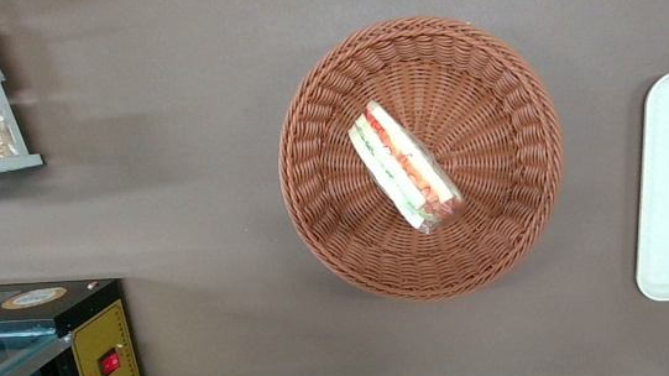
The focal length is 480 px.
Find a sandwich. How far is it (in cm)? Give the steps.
Location: (406, 167)
Edge pixels: (378, 184), (423, 147)
Apparent size = √((423 − 378)² + (184 − 147)²) = 58 px
Physical size ≈ 5.5 cm
Depth = focal length × physical size ÷ apparent size = 480 × 5.5 ÷ 58 = 45.5 cm
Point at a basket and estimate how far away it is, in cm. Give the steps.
Location: (333, 123)
Edge pixels: (280, 158), (562, 158)
Apparent size = 562 − 280 = 282 px
Physical size ≈ 29.1 cm
Depth = focal length × physical size ÷ apparent size = 480 × 29.1 ÷ 282 = 49.5 cm
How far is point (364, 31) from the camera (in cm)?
46.0
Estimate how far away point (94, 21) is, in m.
0.517
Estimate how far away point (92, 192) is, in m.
0.569
